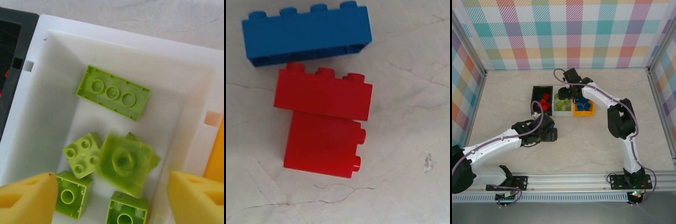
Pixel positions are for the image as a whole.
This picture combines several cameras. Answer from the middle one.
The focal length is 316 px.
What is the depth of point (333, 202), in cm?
18.8
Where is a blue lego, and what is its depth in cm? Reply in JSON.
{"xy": [308, 34], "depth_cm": 15.7}
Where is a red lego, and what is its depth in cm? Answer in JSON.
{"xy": [323, 95], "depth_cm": 15.8}
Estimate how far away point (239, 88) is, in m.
0.182
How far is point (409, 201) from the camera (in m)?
0.194
